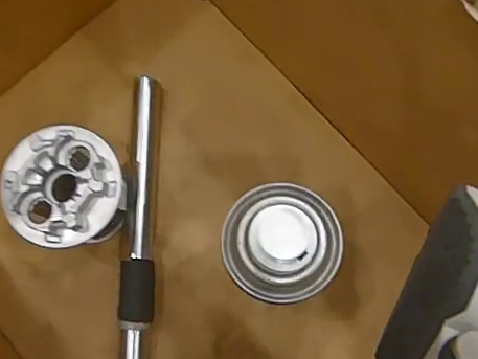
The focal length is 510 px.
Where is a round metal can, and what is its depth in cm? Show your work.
Pixel: (283, 243)
Edges: (222, 243), (343, 243)
Span in pixels = 343 - 222 = 121 px
Real span ≈ 6.4 cm
Depth = focal length × real span / span in pixels = 510 × 6.4 / 121 = 27.0 cm
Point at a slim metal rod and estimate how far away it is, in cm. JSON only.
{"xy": [134, 305], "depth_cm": 26.2}
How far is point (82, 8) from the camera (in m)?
0.30
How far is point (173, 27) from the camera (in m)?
0.30
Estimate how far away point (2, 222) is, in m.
0.29
